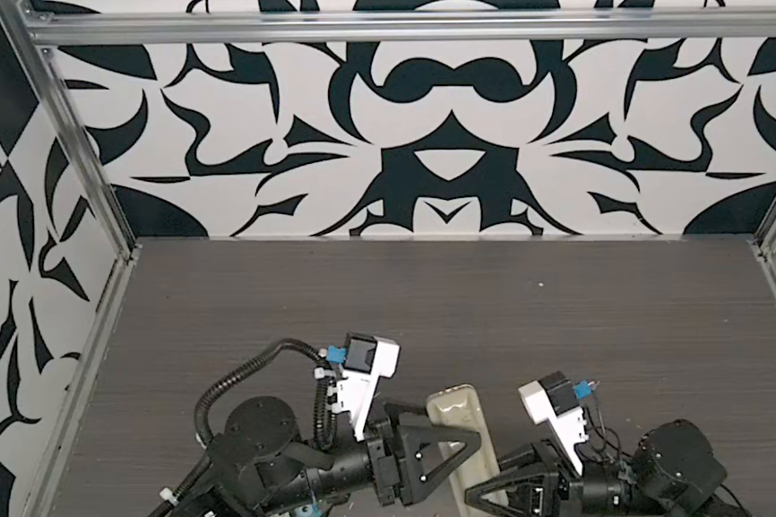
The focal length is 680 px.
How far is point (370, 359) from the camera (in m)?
0.604
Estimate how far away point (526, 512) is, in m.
0.648
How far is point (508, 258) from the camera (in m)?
1.235
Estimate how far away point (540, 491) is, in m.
0.626
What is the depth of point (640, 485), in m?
0.623
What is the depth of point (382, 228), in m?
1.264
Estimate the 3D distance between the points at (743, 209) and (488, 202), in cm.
46.2
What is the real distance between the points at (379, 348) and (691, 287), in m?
0.809
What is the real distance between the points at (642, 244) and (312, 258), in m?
0.606
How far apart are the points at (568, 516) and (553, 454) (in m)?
0.065
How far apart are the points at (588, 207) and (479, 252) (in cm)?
21.2
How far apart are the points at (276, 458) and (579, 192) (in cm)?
85.0
